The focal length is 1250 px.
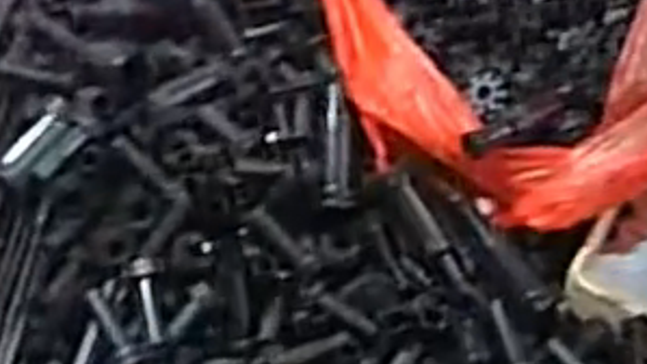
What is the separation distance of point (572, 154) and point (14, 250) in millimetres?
248

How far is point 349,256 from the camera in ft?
1.863

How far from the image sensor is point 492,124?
1.783 ft

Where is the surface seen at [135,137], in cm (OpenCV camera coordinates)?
(-8.4, -2.0, 57.8)

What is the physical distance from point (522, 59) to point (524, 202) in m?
0.072

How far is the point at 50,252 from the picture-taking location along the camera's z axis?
567 mm

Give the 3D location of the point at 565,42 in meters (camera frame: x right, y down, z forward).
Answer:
(0.113, -0.065, 0.581)

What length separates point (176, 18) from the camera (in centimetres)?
63.4

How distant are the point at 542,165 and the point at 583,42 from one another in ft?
0.228

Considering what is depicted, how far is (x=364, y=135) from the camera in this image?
22.91 inches

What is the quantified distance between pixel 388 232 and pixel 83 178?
13.8 centimetres

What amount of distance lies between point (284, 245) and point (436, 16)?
0.137m

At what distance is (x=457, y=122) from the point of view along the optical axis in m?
0.553

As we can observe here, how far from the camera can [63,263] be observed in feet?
1.853

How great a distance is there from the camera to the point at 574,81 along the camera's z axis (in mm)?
568

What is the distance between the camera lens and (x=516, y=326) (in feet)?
1.795

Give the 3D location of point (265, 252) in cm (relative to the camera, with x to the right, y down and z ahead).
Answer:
(-2.6, 3.1, 56.0)

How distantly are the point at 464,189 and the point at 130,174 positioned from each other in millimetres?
150
